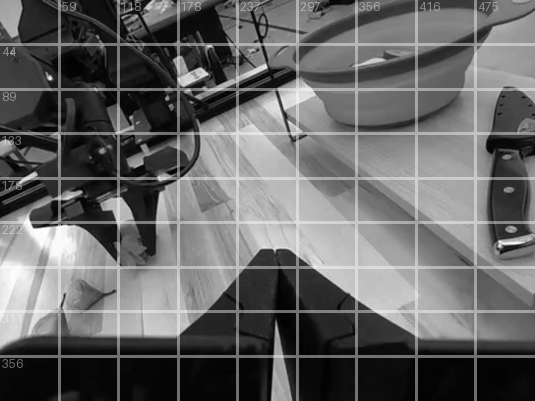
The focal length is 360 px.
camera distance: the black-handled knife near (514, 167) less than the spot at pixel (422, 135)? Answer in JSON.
{"answer": true}
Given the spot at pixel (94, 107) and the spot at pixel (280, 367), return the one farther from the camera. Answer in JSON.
{"answer": "spot at pixel (94, 107)"}
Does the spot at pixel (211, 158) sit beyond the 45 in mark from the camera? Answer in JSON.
{"answer": false}
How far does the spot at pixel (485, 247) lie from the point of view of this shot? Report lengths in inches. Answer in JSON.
{"answer_in": 9.3}
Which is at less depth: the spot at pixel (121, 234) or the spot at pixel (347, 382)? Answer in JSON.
{"answer": "spot at pixel (347, 382)"}
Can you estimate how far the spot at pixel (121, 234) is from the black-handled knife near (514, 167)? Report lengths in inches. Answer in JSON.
{"answer_in": 14.7}
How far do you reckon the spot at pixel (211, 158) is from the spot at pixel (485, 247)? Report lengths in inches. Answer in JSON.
{"answer_in": 15.9}
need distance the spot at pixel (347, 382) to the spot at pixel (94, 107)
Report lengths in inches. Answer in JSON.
{"answer_in": 15.5}
